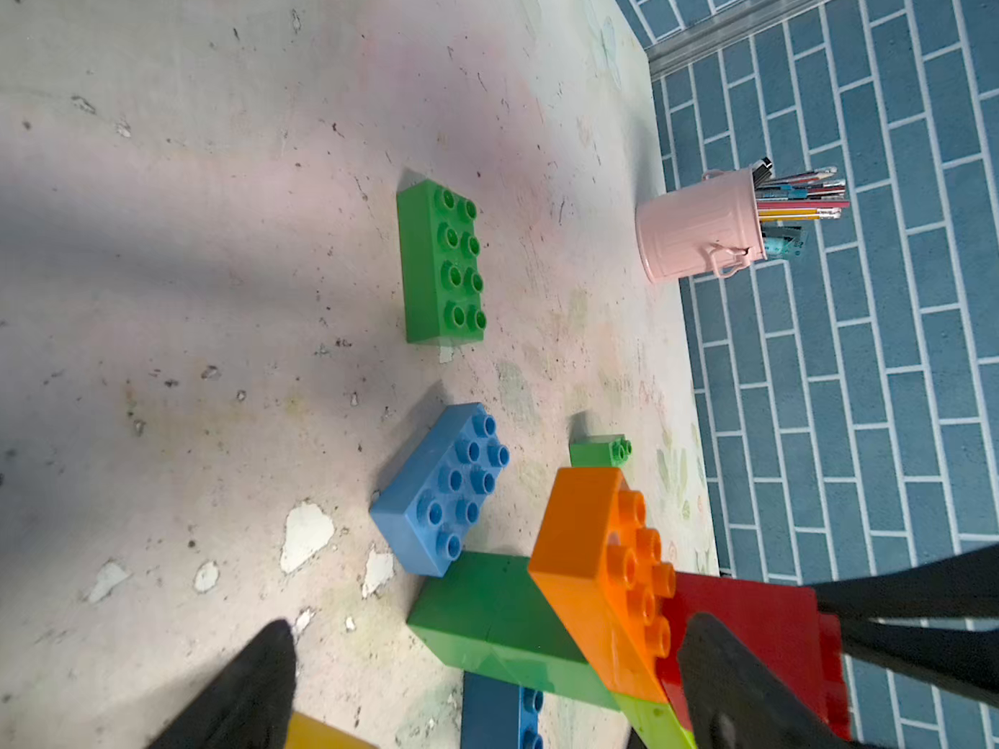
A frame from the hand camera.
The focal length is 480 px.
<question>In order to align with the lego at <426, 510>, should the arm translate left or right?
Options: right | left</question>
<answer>left</answer>
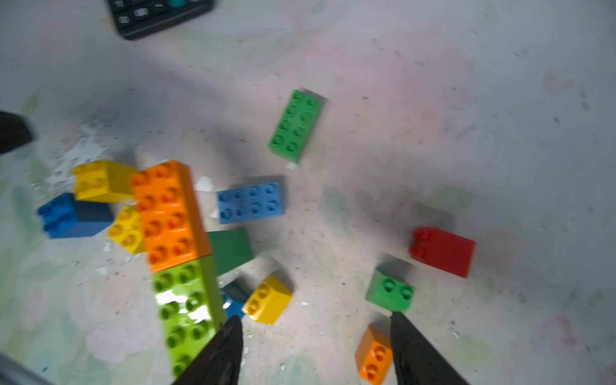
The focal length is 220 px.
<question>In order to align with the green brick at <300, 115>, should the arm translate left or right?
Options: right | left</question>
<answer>left</answer>
